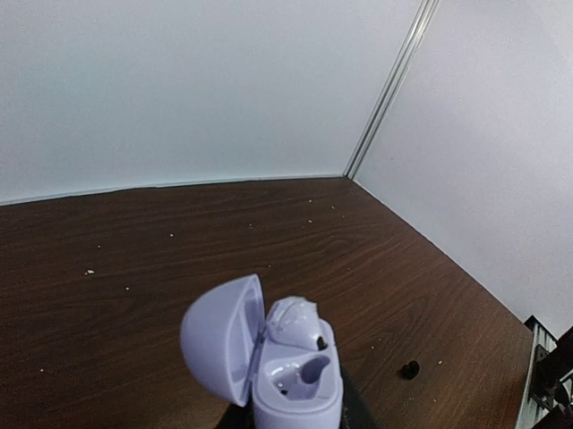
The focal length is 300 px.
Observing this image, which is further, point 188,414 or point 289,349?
point 188,414

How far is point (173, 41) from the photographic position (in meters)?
0.389

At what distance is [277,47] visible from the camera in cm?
51.9

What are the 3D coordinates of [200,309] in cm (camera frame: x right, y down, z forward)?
(-2.3, 2.1, 6.8)

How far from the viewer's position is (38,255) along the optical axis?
289 mm

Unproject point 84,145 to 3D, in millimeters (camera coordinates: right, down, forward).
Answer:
(-335, -126, 391)

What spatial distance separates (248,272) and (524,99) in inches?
29.80

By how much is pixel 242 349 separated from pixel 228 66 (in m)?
0.530

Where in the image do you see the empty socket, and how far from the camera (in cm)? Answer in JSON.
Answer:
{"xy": [312, 368], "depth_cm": 7.2}

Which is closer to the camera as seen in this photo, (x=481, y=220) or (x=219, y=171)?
(x=219, y=171)

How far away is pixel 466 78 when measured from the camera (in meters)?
0.656

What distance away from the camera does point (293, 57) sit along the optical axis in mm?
555

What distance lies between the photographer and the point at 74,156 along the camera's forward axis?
0.388 metres

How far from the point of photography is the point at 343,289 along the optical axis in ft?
1.527

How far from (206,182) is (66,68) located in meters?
0.345

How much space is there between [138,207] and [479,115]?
80.7 centimetres

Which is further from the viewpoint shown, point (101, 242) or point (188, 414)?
point (101, 242)

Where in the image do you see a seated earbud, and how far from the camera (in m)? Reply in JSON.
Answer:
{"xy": [297, 324], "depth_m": 0.076}

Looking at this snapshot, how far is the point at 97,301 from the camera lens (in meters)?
0.285
